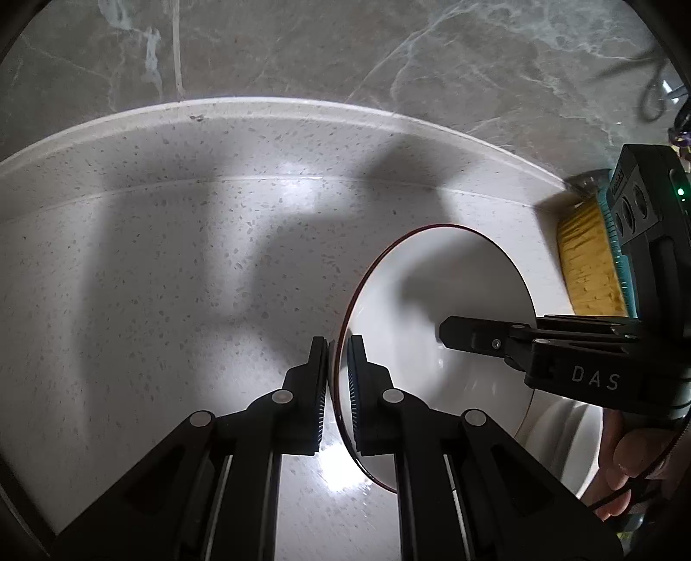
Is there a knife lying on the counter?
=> No, there isn't.
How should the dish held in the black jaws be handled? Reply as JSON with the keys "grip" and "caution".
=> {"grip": "hold the rim firmly but gently", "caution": "set it down slowly so it does not chip or slip"}
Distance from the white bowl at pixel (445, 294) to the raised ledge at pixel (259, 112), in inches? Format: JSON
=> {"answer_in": 6.6}
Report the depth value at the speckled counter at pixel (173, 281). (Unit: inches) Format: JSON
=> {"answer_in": 6.6}
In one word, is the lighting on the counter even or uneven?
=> Uneven
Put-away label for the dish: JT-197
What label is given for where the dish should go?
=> The dish should go to the place labelled JT-197.
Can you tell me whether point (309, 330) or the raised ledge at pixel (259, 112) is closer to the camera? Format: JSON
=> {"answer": "raised ledge at pixel (259, 112)"}
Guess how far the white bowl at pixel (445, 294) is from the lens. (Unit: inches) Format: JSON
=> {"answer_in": 6.6}
